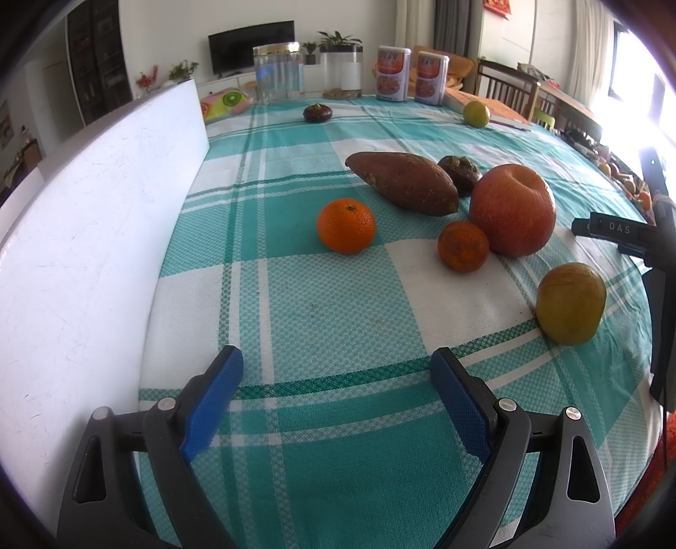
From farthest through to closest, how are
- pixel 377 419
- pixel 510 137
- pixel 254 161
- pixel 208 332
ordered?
pixel 510 137
pixel 254 161
pixel 208 332
pixel 377 419

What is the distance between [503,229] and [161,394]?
0.213 metres

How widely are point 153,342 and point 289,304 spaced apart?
0.082 m

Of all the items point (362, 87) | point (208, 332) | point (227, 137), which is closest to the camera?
point (208, 332)

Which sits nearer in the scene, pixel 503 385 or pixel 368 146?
pixel 503 385

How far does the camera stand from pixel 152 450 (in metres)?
0.045

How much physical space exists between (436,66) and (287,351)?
55.3cm

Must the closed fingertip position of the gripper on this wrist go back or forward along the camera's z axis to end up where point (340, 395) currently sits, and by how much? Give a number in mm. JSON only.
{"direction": "back", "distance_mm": 25}

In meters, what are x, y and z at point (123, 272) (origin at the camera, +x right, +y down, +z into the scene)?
(-0.111, -0.004, 0.104)

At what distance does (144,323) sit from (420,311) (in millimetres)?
154

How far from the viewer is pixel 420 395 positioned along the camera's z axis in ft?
0.339

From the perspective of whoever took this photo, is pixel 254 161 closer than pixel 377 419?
No

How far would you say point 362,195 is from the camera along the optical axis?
193mm

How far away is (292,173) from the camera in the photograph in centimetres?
21.9

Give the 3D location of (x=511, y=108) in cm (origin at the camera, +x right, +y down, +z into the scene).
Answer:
(142.4, -137.8, 138.8)

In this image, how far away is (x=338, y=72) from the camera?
0.375m

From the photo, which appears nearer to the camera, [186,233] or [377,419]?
[377,419]

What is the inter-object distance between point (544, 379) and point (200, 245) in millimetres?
230

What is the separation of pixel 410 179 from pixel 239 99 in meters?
0.376

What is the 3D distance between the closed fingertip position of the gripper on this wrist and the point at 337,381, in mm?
24

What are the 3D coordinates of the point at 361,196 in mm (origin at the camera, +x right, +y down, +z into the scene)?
(21, -64, 192)

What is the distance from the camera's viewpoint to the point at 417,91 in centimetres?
41.8

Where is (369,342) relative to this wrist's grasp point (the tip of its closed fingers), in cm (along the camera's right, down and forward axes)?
(1.7, -0.5, -1.0)

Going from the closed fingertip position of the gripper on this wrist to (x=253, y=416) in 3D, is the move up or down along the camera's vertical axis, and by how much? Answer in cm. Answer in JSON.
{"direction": "down", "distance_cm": 2.4}

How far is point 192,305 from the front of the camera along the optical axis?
0.433 ft

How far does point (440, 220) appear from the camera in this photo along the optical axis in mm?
178

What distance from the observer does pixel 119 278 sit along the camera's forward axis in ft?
0.327
